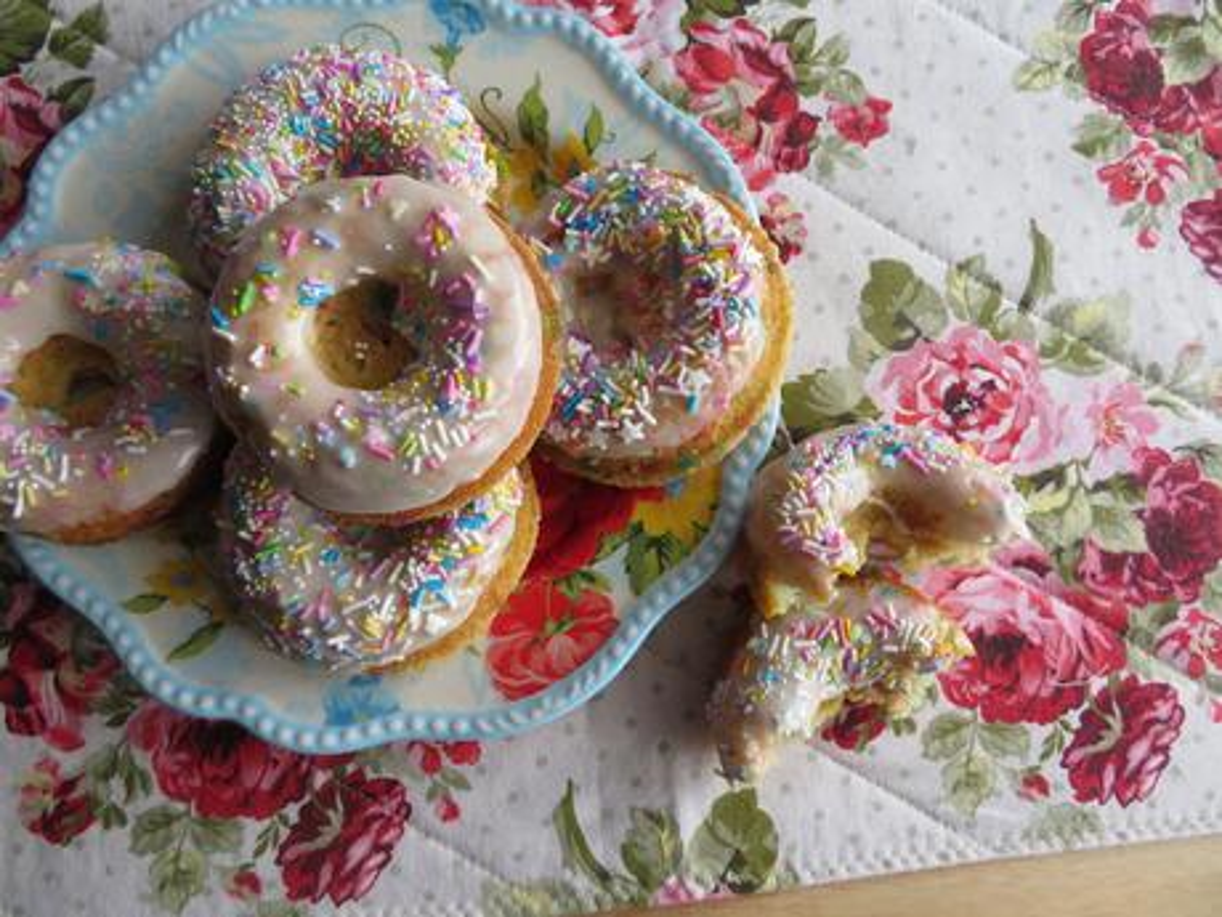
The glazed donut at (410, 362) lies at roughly forty-five centimetres from the camera.
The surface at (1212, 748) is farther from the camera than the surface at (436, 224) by nine centimetres.
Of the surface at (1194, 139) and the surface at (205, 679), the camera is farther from the surface at (1194, 139).
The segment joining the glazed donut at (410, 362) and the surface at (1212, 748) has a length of twenty-five centimetres.
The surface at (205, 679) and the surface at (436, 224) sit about thirteen centimetres from each other.
